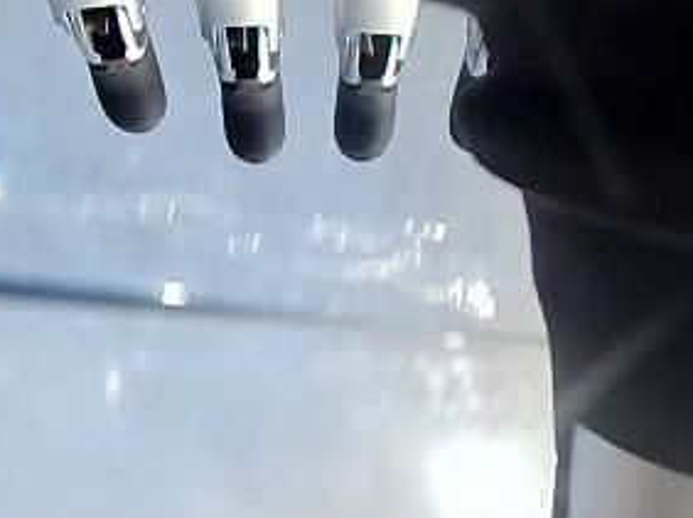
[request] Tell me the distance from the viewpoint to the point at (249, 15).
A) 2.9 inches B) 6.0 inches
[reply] B)
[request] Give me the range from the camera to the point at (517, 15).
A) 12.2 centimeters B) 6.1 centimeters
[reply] B)
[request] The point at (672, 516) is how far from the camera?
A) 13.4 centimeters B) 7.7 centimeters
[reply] B)
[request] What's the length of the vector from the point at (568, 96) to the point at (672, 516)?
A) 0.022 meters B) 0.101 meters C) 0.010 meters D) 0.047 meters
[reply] D)
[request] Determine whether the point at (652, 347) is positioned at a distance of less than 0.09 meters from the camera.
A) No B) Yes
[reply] B)
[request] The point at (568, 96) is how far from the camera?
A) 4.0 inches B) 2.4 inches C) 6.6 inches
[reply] B)
